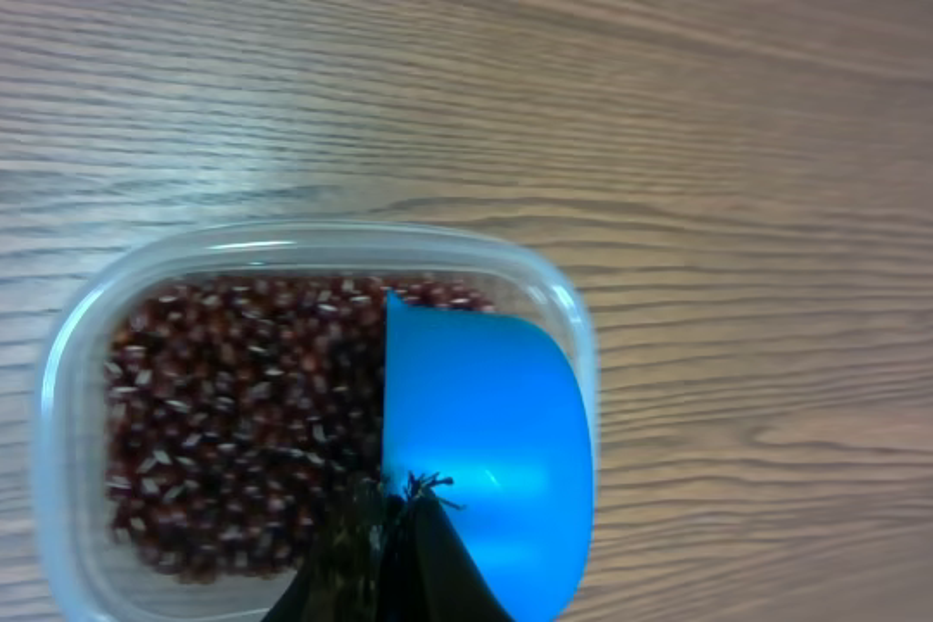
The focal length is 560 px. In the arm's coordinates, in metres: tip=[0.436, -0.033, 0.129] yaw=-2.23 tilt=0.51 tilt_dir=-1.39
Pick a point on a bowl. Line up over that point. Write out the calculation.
Bowl: pixel (106, 588)
Where the gripper would land: (307, 405)
Offset right in the image ~ -0.054 m
Offset up in the image ~ -0.039 m
Image right, in the arm's axes = (cos(yaw), sin(yaw)) = (cos(-2.23), sin(-2.23)) = (-0.612, -0.790)
Image up, in the arm's axes = (-sin(yaw), cos(yaw)) = (0.790, -0.612)
Move = offset right * image right + offset up * image up = -0.054 * (-0.612, -0.790) + (-0.039) * (0.790, -0.612) = (0.002, 0.067) m
Target = tip + move = (0.436, -0.033) + (0.002, 0.067) = (0.438, 0.034) m
Distance to move = sqrt(0.002**2 + 0.067**2) = 0.067 m
Lined up to begin with (within 0.02 m)? 0.067 >= 0.02, so no
